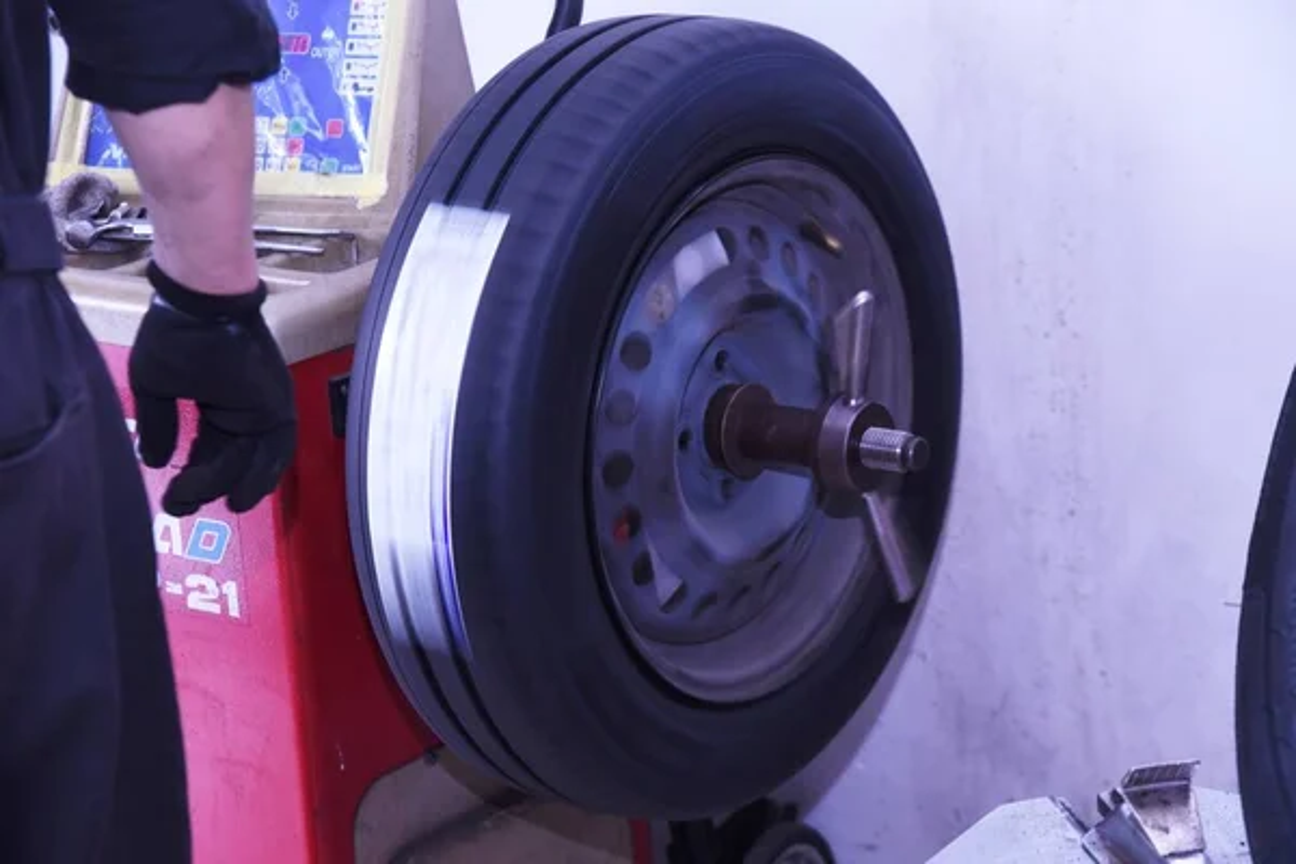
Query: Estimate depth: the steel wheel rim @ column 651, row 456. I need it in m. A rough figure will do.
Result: I'd estimate 1.73 m.
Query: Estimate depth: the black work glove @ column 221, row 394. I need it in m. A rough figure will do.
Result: I'd estimate 1.59 m.
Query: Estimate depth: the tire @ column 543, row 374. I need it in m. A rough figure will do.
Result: I'd estimate 1.56 m.
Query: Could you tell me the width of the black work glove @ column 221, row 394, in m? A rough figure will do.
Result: roughly 0.11 m
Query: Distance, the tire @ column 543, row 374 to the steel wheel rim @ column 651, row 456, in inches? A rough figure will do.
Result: Just about 7 in.
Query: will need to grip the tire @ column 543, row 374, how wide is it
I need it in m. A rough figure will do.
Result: Close to 0.56 m.
